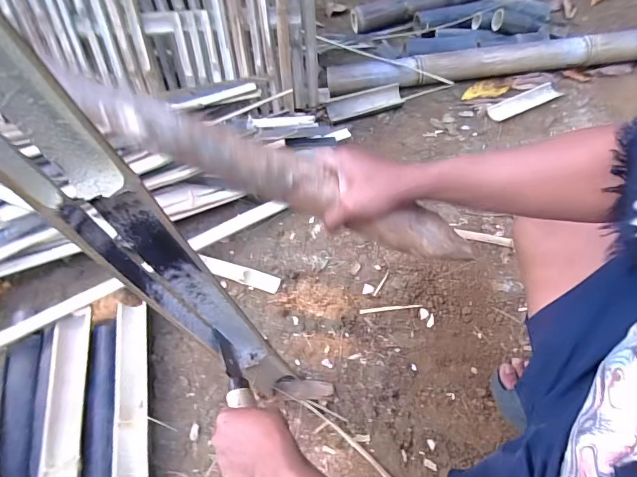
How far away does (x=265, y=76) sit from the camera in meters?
1.099

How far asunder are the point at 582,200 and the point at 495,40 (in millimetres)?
1163

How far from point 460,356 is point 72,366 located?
0.761 metres

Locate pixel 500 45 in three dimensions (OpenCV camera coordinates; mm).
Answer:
(589, -622, 1279)

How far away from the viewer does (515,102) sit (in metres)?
1.224

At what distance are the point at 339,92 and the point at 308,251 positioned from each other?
0.607 meters

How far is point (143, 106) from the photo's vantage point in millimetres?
442

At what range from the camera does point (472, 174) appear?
1.326 feet

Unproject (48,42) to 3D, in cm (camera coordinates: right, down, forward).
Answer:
(-72.6, -52.6, 111.1)

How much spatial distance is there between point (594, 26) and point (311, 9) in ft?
3.372

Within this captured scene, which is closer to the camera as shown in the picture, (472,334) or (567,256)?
(567,256)

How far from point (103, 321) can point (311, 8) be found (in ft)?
3.216

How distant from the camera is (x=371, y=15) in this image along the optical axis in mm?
1469

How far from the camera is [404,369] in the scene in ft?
2.536

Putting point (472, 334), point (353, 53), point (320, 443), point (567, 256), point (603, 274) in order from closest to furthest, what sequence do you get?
1. point (603, 274)
2. point (567, 256)
3. point (320, 443)
4. point (472, 334)
5. point (353, 53)

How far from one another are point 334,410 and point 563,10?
1.630 meters

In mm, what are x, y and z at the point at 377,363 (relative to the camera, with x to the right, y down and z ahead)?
(118, 247, 786)

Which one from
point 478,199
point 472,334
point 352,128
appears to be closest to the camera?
point 478,199

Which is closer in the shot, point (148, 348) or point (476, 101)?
point (148, 348)

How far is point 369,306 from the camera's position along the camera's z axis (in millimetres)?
850

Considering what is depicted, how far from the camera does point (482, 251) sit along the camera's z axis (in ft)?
2.930

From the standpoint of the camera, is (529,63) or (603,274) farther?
(529,63)

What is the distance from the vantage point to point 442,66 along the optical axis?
49.53 inches
